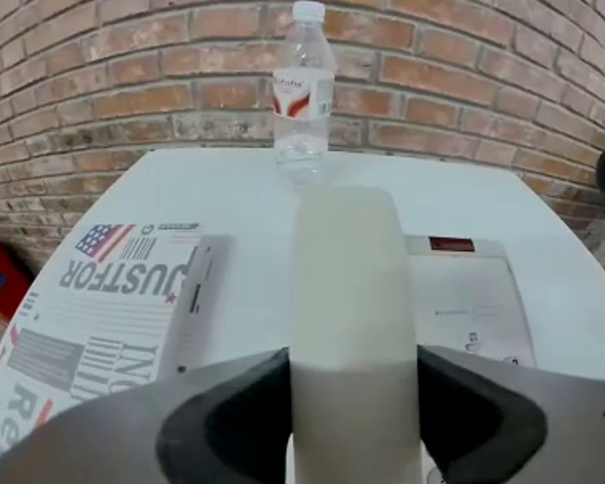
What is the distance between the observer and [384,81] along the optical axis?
13.54 inches

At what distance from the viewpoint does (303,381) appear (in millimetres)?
95

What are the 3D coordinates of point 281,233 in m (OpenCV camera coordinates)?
(-0.025, -0.010, 0.279)

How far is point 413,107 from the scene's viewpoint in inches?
14.46

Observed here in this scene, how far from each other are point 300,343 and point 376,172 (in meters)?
0.352

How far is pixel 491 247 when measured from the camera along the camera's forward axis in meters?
0.157

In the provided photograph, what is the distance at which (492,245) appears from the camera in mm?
158

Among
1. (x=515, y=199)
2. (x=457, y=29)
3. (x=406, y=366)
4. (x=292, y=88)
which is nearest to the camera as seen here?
(x=406, y=366)

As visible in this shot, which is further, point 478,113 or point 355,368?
point 478,113

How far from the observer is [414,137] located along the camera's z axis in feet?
1.339

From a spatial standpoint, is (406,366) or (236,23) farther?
(236,23)

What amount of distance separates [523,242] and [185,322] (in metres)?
0.433

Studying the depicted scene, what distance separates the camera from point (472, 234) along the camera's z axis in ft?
0.908

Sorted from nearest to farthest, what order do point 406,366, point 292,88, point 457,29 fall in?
point 406,366, point 292,88, point 457,29

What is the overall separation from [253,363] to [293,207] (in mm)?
239

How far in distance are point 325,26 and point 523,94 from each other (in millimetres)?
406

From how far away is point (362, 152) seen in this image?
0.440m

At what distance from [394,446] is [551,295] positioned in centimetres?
29.3

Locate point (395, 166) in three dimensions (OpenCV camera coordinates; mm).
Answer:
(168, -140, 405)

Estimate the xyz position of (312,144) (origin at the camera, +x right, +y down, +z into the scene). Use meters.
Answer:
(0.010, -0.119, 0.279)

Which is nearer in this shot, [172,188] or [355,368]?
[355,368]

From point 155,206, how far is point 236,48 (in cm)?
27.4

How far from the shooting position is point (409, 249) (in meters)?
0.160
